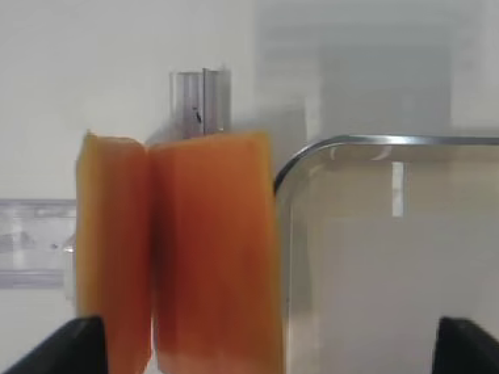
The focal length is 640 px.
<question>How far must you still advance to be level with the cheese at (188, 263)?</question>
<answer>7.6 cm</answer>
<question>hmm, the cheese at (188, 263)... left of my hand or right?</question>
<answer>Left</answer>
